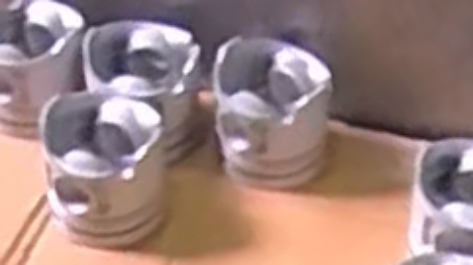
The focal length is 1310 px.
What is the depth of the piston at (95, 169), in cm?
102.7
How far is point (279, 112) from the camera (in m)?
1.02
